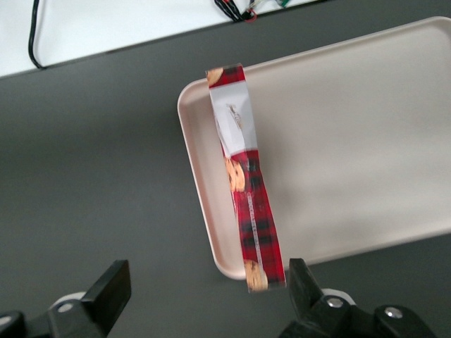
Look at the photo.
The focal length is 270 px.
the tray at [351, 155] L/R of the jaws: right
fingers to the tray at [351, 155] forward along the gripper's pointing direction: 18.4 cm
